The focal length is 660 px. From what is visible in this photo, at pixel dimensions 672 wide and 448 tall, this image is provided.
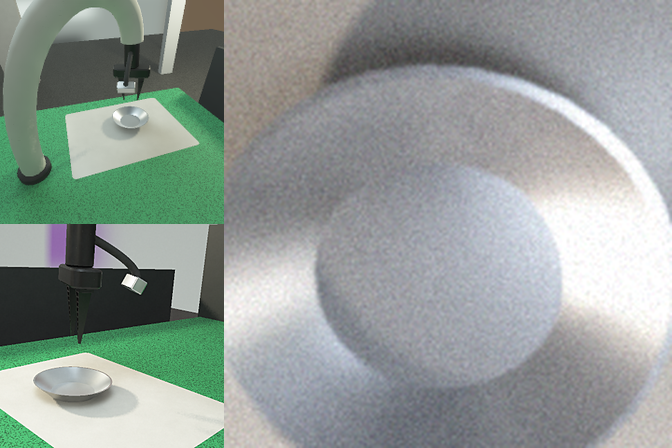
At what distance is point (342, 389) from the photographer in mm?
215

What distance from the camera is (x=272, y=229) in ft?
0.626

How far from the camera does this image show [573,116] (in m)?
0.163

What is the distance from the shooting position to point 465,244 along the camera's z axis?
7.85 inches
